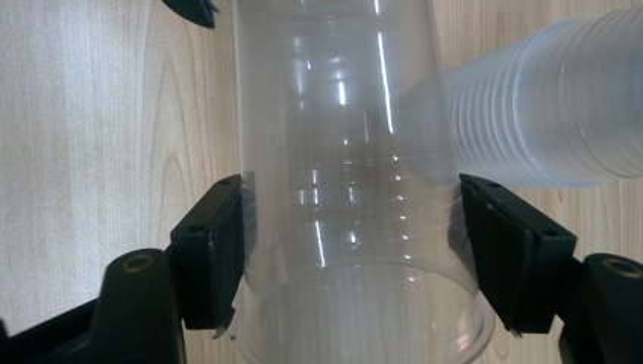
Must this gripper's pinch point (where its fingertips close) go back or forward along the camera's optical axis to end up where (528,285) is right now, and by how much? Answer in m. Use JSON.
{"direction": "back", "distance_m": 0.044}

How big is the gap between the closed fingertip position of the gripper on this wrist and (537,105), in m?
0.081

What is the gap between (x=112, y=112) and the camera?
0.538 feet

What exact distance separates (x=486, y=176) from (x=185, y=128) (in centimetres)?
15.6

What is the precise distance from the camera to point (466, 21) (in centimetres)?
23.0

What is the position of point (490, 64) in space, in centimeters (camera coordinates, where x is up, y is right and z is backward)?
(5.3, 7.6, -14.7)

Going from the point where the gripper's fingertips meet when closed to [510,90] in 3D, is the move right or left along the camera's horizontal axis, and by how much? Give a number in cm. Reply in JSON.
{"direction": "right", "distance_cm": 6.7}

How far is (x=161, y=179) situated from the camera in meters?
0.172

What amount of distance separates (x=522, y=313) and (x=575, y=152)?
78mm

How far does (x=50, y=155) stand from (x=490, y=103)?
203 mm

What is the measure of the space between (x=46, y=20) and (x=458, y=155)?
208 mm

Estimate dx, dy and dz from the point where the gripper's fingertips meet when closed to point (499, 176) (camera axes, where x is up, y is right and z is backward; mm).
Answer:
(9, 76, -43)

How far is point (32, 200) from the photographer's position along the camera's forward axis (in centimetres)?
15.5

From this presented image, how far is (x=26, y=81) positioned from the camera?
0.152m

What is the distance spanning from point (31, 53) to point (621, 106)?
23.6cm

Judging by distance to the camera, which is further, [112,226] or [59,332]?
[112,226]

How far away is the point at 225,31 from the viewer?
18.0 centimetres

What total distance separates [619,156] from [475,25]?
161 mm

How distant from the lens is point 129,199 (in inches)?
6.59

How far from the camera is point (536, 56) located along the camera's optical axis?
12.7cm

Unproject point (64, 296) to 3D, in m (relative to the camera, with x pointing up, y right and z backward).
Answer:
(-0.056, -0.125, -0.159)

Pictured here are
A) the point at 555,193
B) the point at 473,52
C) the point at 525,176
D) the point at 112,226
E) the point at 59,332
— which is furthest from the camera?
the point at 555,193

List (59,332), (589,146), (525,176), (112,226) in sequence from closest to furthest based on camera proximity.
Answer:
(59,332)
(589,146)
(525,176)
(112,226)

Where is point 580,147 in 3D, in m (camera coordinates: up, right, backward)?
(0.012, 0.092, -0.116)

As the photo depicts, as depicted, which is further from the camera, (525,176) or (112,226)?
(112,226)

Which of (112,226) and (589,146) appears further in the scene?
(112,226)

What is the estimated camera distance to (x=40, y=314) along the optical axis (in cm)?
15.7
